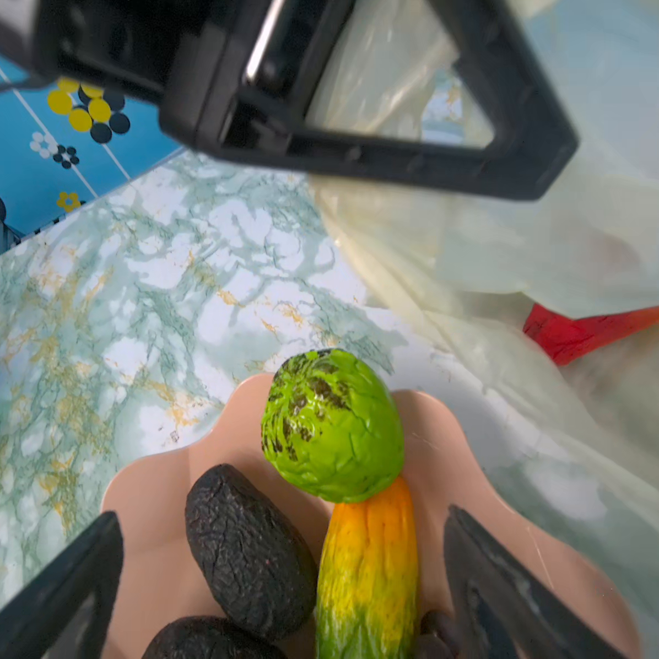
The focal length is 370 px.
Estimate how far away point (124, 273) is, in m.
0.409
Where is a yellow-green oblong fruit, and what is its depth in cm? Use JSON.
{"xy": [367, 577], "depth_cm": 16.9}
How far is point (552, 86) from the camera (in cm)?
7.8
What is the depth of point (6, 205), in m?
0.531
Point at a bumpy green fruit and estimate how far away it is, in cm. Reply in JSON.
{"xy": [334, 442], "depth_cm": 14.9}
